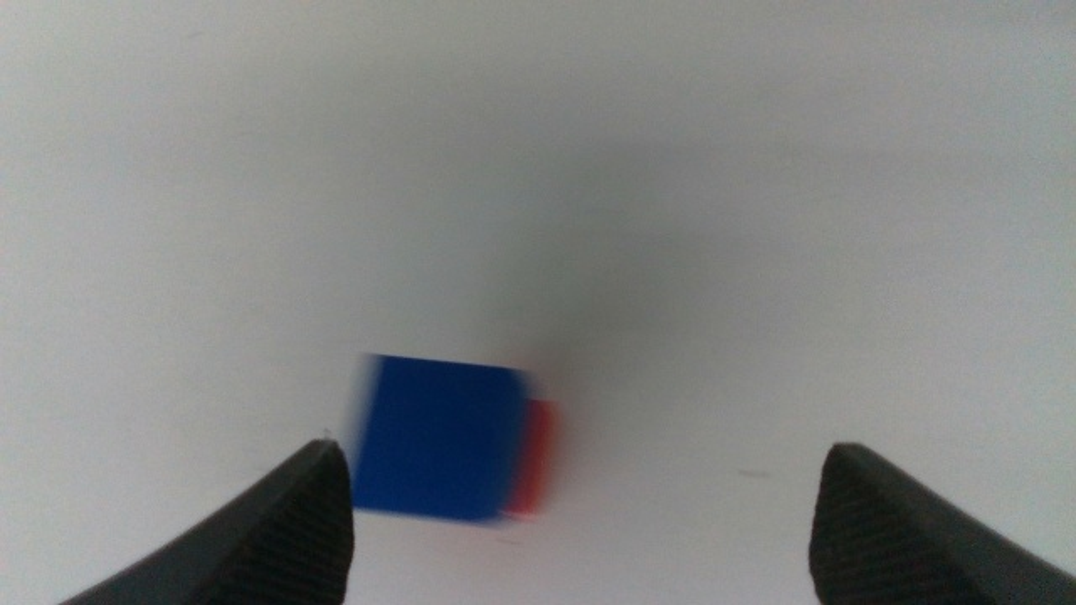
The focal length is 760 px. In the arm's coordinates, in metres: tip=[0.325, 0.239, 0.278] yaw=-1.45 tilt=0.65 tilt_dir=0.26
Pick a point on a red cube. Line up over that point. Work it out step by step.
Red cube: at (540, 457)
Going straight down, the gripper lands at: (607, 520)
Error right in the picture ≈ -0.033 m
Error up in the picture ≈ 0.029 m
Picture right, in the arm's axes = (cos(yaw), sin(yaw)) = (cos(-1.45), sin(-1.45)) = (0.121, -0.993)
Picture up, in the arm's axes = (-sin(yaw), cos(yaw)) = (0.993, 0.121)
Move = error right × picture right + error up × picture up = -0.033 × (0.121, -0.993) + 0.029 × (0.993, 0.121) = (0.025, 0.036) m
Target = tip + move = (0.325, 0.239) + (0.025, 0.036) = (0.350, 0.275) m
Distance to move = √(0.025² + 0.036²) = 0.044 m
Lined up to begin with (within 0.02 m)? 0.044 ≥ 0.02, so no
